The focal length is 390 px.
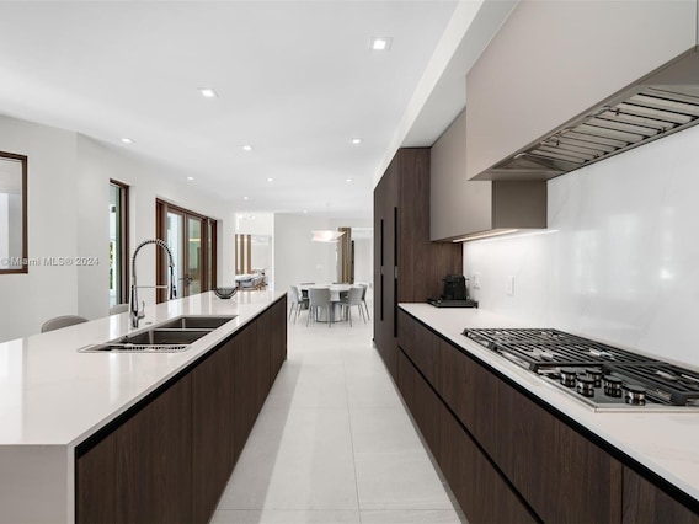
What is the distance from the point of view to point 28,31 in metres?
2.34

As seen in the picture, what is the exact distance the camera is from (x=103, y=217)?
4719 millimetres

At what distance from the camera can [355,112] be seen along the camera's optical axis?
12.0ft

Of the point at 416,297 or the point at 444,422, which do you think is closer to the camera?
the point at 444,422

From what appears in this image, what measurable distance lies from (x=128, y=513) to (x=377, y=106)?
3375 millimetres

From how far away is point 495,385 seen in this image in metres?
1.51

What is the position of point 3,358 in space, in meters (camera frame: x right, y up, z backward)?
(-1.39, -0.39, -1.49)

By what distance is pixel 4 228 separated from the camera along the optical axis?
3957mm

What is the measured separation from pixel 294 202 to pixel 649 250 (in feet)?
27.2

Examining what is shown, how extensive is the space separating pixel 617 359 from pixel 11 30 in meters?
3.70

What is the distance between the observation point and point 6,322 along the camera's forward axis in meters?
3.92

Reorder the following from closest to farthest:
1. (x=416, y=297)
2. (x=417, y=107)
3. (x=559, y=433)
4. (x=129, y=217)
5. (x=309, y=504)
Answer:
(x=559, y=433) < (x=309, y=504) < (x=417, y=107) < (x=416, y=297) < (x=129, y=217)

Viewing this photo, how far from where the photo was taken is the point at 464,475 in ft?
5.96

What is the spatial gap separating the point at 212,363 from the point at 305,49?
207 centimetres

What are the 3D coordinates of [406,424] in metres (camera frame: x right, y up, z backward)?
(0.45, -1.29, -3.08)

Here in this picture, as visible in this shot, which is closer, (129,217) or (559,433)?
(559,433)

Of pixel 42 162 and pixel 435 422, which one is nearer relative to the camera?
pixel 435 422

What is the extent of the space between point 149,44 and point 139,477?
2574 mm

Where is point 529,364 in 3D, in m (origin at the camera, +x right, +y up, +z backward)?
(0.64, -0.36, -1.39)

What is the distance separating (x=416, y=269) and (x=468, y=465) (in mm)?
2208

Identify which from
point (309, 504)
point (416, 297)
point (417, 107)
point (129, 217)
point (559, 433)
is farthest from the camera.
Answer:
point (129, 217)

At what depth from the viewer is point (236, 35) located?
2394mm

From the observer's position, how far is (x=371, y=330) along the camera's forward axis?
292 inches
